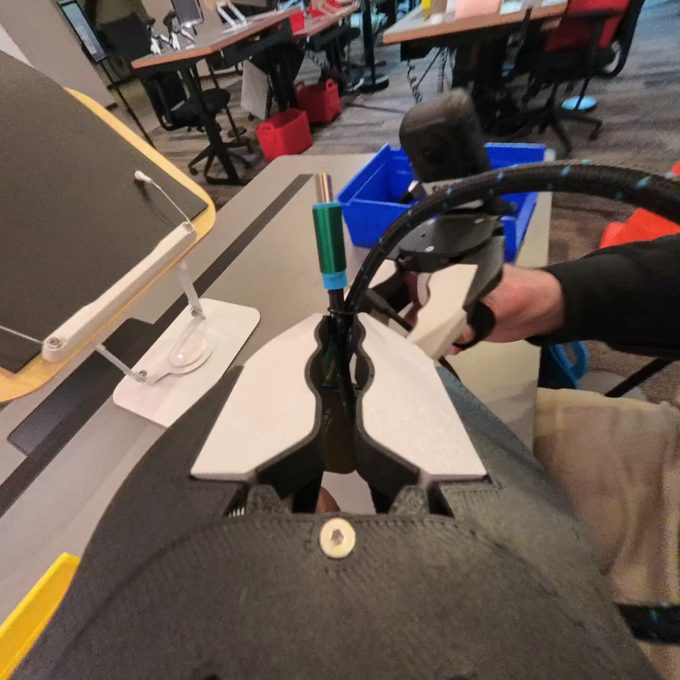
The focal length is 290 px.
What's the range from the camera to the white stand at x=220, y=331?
It's about 49.0 centimeters away.
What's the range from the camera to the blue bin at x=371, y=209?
It's about 46.7 centimeters away.
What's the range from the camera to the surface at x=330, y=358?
It's about 13.7 centimeters away.
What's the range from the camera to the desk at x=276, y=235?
It's about 64.1 centimeters away.
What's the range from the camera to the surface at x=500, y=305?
It's about 22.2 centimeters away.
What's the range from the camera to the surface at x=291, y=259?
It's about 58.0 centimeters away.
